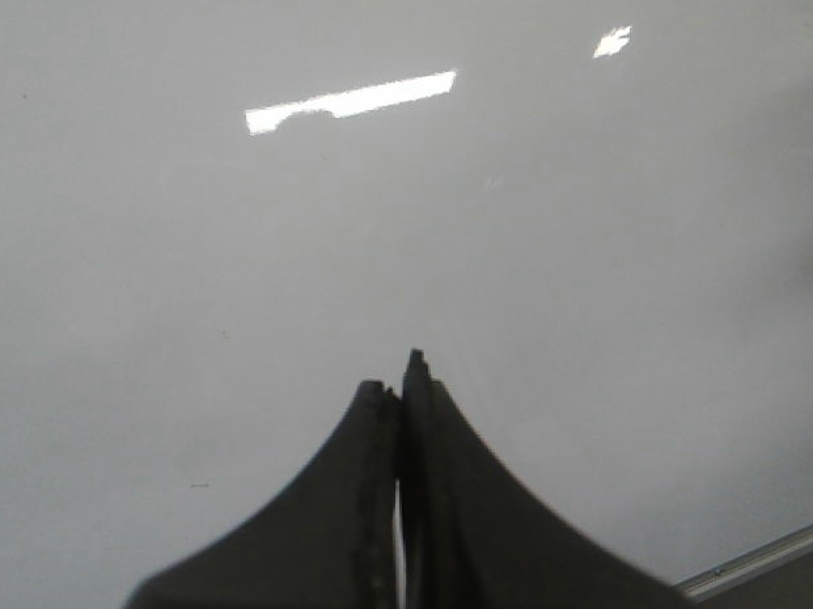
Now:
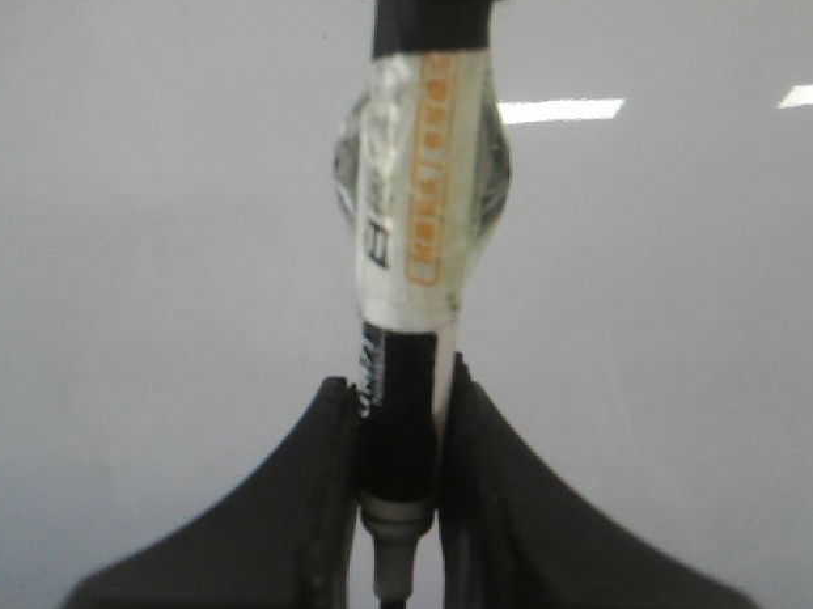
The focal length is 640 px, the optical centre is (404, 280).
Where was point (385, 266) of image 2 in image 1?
out of view
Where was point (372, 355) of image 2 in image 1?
moved
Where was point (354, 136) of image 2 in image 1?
moved
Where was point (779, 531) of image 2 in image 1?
[591, 482]
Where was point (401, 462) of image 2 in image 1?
moved
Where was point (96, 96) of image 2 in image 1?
out of view
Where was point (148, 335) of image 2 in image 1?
out of view
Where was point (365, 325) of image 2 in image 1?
moved
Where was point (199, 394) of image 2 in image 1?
out of view
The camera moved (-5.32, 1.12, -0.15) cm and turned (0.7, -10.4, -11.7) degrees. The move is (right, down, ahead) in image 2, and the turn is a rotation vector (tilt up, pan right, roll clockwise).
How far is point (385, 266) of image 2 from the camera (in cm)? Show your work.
Match in image 1: out of view, so can't triangulate
Depth: about 9.3 cm
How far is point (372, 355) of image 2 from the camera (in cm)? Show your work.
Match in image 1: it moved, so can't triangulate
Depth: about 10.2 cm
